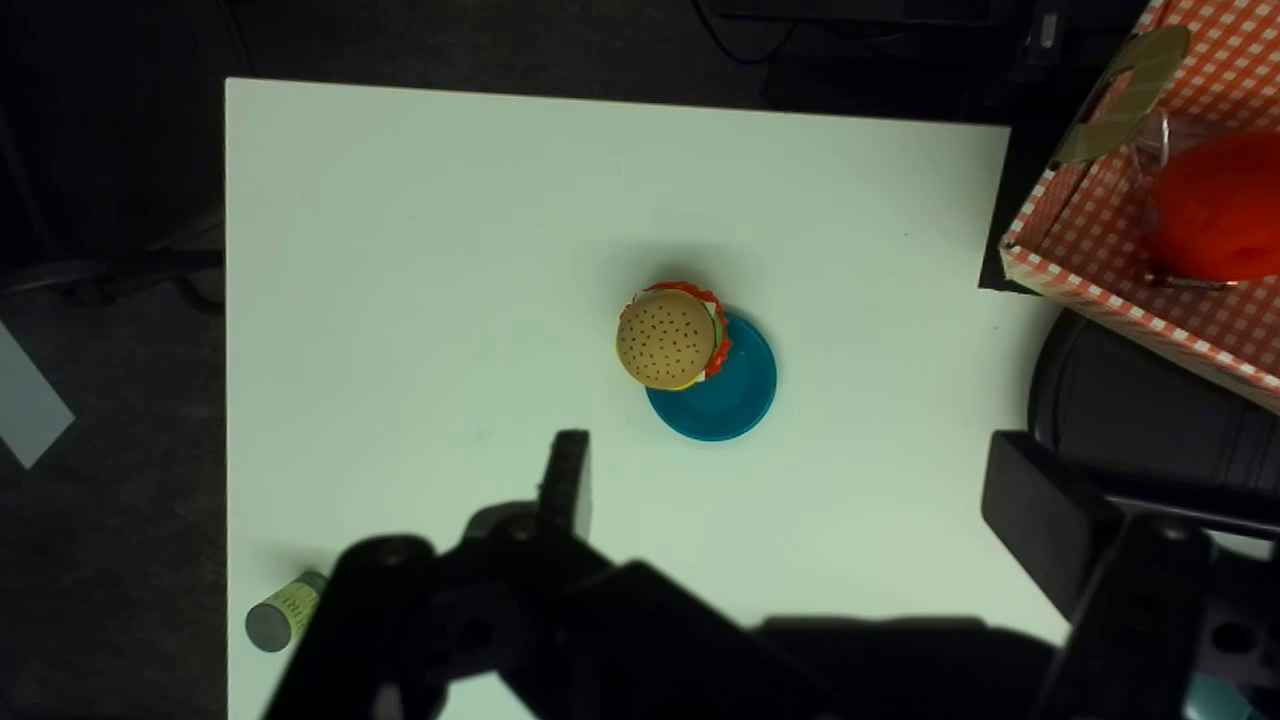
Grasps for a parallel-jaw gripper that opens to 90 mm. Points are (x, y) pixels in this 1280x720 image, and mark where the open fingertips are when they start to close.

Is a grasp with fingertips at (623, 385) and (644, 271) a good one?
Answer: Yes

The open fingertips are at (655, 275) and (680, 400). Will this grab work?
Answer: Yes

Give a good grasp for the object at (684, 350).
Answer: [[638, 280], [710, 387]]

